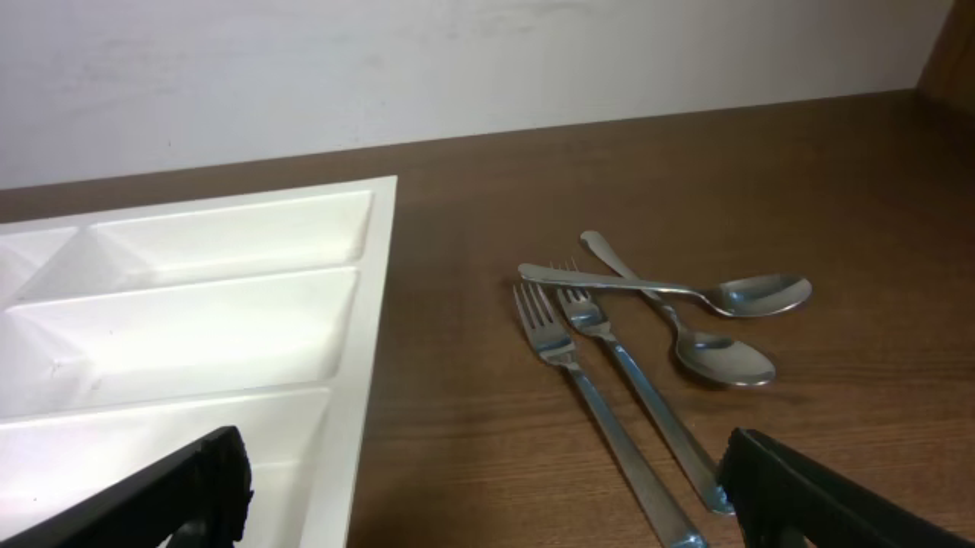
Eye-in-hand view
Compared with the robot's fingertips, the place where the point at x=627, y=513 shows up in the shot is lower.
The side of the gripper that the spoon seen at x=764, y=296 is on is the right.
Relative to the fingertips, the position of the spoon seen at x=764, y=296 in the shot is higher.
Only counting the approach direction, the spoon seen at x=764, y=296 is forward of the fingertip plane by 0.217 m.
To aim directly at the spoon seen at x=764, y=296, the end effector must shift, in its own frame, down.
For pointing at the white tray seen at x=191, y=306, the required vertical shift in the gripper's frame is down.
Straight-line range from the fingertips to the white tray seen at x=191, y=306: 0.313 m.
